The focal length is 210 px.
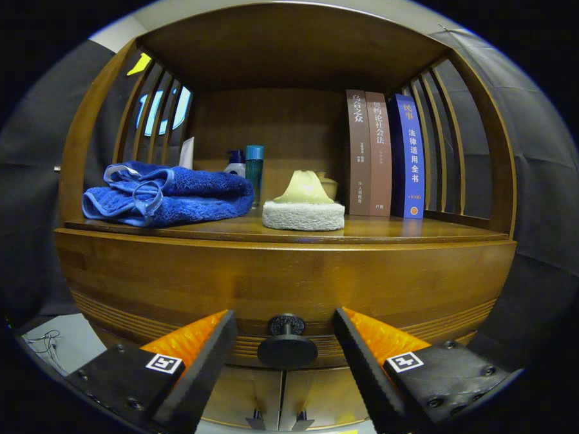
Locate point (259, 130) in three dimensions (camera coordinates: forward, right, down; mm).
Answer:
(472, -73, -243)

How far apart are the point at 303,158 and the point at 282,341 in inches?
17.77

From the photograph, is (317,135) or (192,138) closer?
(192,138)

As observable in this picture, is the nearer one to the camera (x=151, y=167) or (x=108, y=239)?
(x=108, y=239)

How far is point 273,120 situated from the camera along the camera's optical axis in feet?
1.540

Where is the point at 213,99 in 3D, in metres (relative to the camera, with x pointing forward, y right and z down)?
(0.458, -0.201, -0.367)

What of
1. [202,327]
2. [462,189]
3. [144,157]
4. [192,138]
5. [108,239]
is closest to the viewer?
[202,327]

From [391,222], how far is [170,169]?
261mm

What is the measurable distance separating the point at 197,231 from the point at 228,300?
2.46 inches

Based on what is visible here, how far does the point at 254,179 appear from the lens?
1.342ft

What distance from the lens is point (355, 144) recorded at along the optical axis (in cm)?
32.3

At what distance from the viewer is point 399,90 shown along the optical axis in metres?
0.381

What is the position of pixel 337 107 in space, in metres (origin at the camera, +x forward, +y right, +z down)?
(0.467, 0.123, -0.325)

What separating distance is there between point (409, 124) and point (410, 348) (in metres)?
0.381

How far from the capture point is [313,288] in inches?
5.19

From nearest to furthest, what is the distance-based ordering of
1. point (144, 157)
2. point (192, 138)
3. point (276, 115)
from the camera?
1. point (144, 157)
2. point (192, 138)
3. point (276, 115)

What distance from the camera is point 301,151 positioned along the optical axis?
1.572 ft

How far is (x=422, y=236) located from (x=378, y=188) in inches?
7.92

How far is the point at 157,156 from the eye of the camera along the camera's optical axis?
1.147ft

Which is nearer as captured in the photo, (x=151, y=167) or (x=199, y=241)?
(x=199, y=241)

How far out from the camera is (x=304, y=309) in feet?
0.436

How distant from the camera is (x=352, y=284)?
0.132 metres

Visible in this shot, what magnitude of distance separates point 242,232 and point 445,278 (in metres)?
0.173
